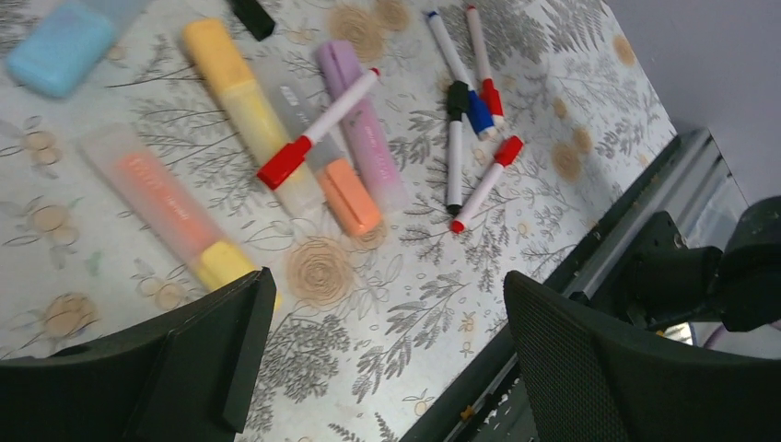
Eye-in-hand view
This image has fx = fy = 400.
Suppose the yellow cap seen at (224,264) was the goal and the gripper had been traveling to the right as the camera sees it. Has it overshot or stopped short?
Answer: overshot
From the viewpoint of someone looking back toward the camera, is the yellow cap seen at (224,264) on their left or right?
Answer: right
